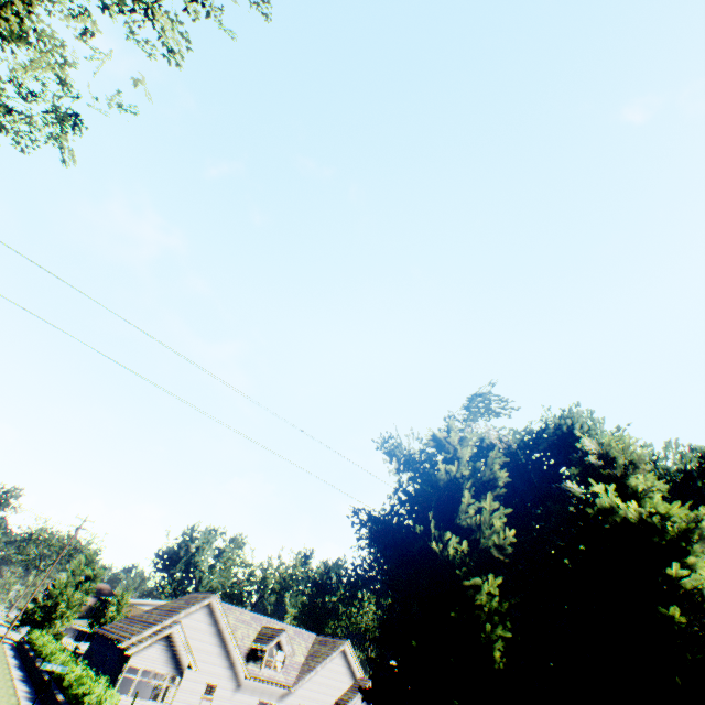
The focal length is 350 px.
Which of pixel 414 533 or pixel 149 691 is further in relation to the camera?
pixel 149 691

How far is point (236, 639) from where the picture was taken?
95.6 ft

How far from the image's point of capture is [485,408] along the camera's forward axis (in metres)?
14.0

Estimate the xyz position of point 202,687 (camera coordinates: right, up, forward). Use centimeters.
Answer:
(-1144, -2553, 2683)

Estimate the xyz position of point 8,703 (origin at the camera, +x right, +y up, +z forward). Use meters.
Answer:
(-18.48, -18.83, 18.92)

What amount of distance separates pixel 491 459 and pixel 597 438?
4.66 meters

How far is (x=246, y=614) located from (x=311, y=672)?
8039mm

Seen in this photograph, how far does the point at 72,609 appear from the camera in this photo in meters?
44.1

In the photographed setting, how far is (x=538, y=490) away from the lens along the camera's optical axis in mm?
11977

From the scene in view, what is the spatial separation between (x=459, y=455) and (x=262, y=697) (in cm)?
3325

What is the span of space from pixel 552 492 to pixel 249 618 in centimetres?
3604

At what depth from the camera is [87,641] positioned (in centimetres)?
5538

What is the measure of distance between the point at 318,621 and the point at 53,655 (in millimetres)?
54453

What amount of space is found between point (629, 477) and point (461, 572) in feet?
12.5

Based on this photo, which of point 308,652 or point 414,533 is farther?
point 308,652

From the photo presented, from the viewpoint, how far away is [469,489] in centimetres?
912

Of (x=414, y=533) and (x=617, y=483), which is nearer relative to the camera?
(x=617, y=483)

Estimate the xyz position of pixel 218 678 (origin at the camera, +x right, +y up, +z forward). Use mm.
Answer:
(-10524, -25597, 27719)

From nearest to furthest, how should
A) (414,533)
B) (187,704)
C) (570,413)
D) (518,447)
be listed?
(414,533) → (518,447) → (570,413) → (187,704)

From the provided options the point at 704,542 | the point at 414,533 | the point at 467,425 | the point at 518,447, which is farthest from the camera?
the point at 467,425

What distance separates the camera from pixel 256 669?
29828mm

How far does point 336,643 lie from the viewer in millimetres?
35281

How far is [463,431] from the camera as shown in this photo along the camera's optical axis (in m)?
14.4
